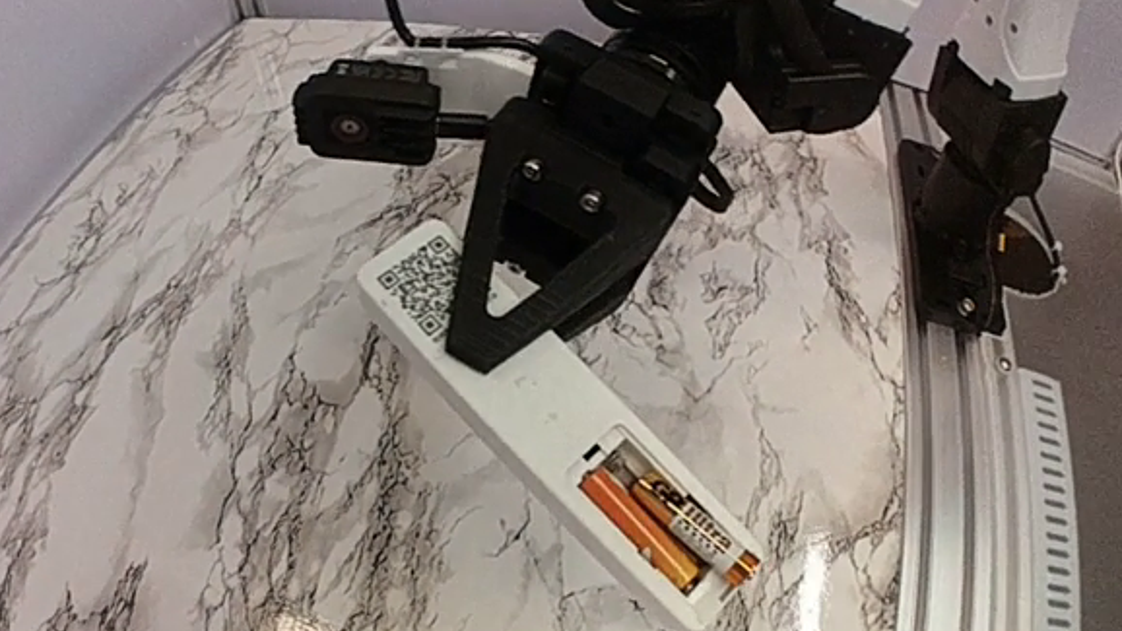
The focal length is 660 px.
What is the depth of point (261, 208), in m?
0.449
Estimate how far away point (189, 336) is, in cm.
38.3
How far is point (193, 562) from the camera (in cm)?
30.0
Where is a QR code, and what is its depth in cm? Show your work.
Location: (422, 280)
Endpoints: (406, 309), (458, 262)
Span in pixels = √((458 − 406)² + (309 − 262)²) = 70 px
Actual span ≈ 2.2 cm
Distance = focal length × actual span / span in pixels = 660 × 2.2 / 70 = 20.7 cm
